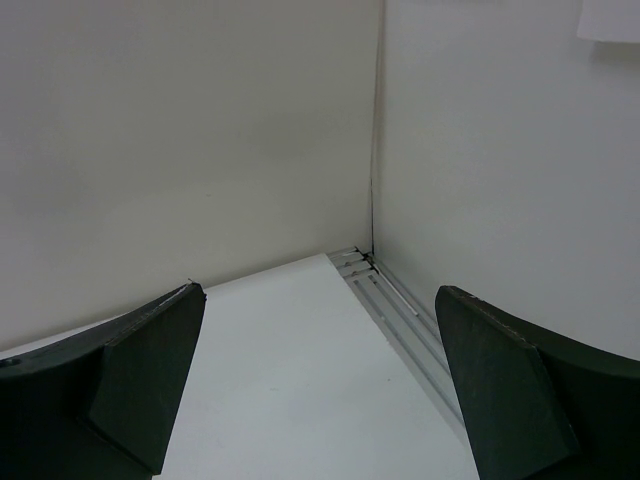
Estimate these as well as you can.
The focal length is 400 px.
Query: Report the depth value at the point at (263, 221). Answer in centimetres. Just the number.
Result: 66.9
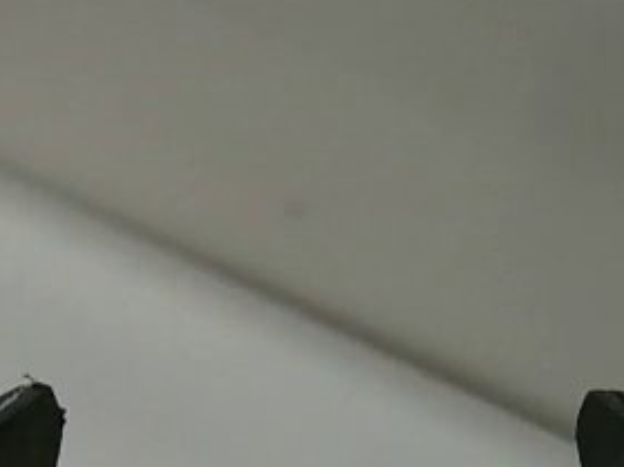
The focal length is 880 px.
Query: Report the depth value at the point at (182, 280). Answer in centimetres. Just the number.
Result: 63.9
